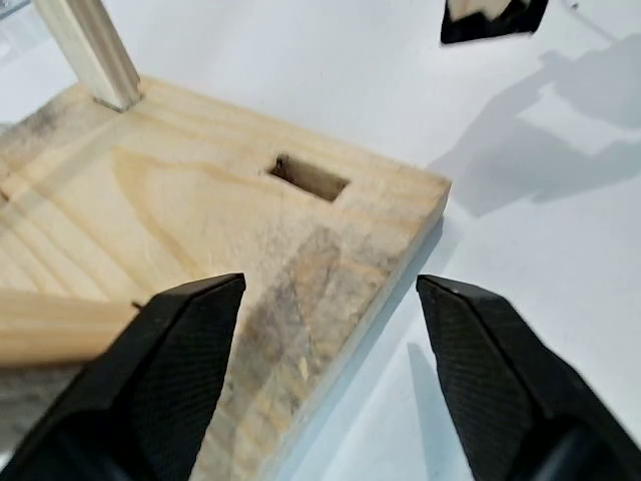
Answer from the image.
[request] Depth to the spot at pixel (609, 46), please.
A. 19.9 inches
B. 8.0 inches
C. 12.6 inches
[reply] B.
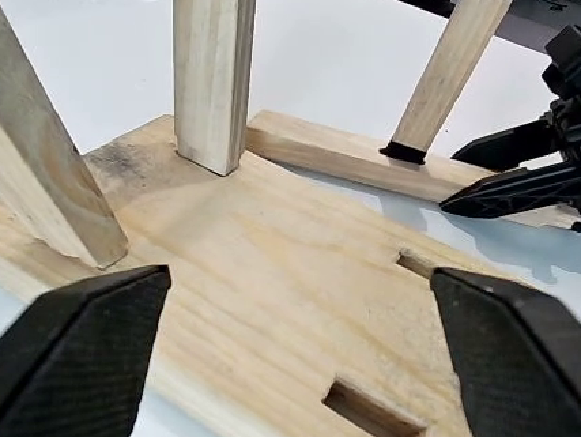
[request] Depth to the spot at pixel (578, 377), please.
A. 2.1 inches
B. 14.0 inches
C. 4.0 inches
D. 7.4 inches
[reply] A.
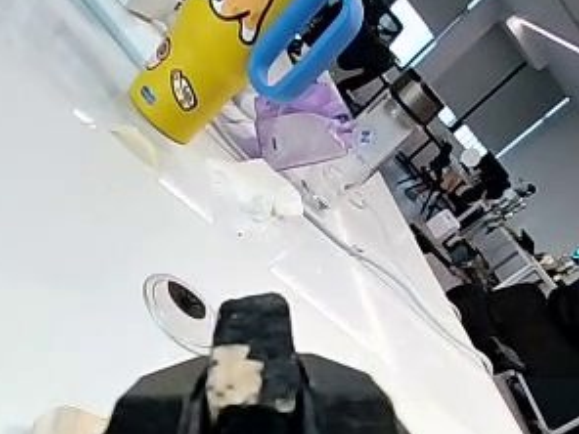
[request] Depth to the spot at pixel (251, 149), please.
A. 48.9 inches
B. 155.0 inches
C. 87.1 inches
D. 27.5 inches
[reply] D.
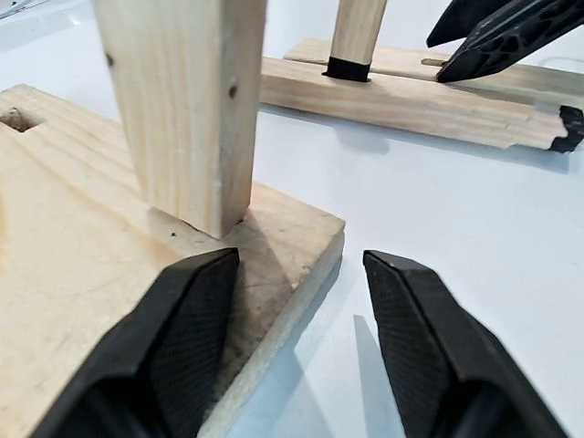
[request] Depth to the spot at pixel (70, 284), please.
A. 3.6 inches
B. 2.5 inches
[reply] A.
